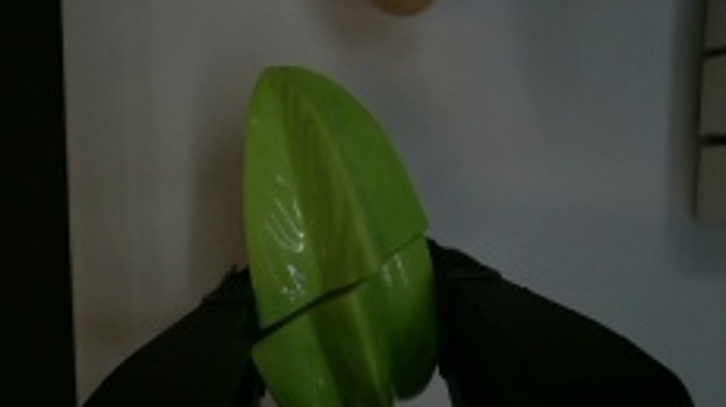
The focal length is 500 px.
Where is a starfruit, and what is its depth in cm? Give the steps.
Position in the image: (329, 253)
Endpoints: (250, 262), (426, 249)
Span in the image = sqrt((426 - 250)^2 + (262 - 249)^2) = 176 px
Real span ≈ 4.0 cm
Depth = focal length * real span / span in the image = 500 * 4.0 / 176 = 11.4 cm
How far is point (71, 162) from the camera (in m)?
0.167
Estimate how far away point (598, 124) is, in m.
0.185
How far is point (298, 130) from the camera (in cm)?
11.0
